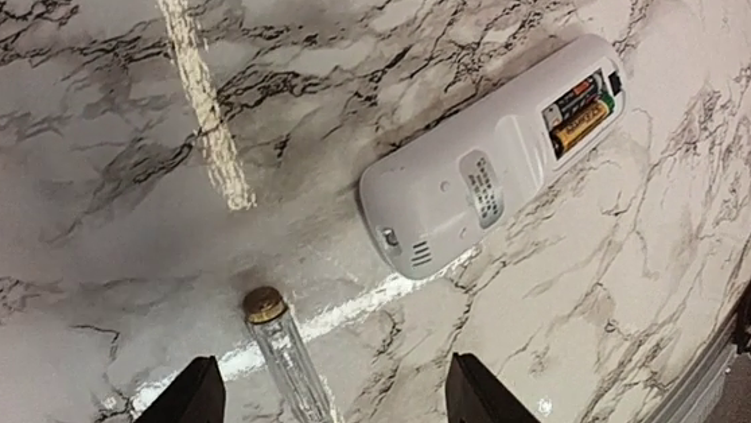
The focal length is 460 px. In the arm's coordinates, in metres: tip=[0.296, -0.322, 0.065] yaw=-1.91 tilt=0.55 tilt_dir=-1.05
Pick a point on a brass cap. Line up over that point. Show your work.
Brass cap: pixel (263, 303)
Where the gripper would land: (281, 312)
Gap right in the picture: about -0.005 m
Gap up in the picture: about 0.003 m
Picture right, in the arm's axes = (cos(yaw), sin(yaw)) = (cos(-1.91), sin(-1.91)) = (-0.333, -0.943)
Picture up, in the arm's axes = (-sin(yaw), cos(yaw)) = (0.943, -0.333)
Move = gap right * picture right + gap up * picture up = -0.005 * (-0.333, -0.943) + 0.003 * (0.943, -0.333) = (0.004, 0.004) m
New position = tip + move = (0.296, -0.322) + (0.004, 0.004) = (0.300, -0.318) m
Length of the move = sqrt(0.004^2 + 0.004^2) = 0.006 m
Already lined up (within 0.02 m)? 0.006 < 0.02, so yes
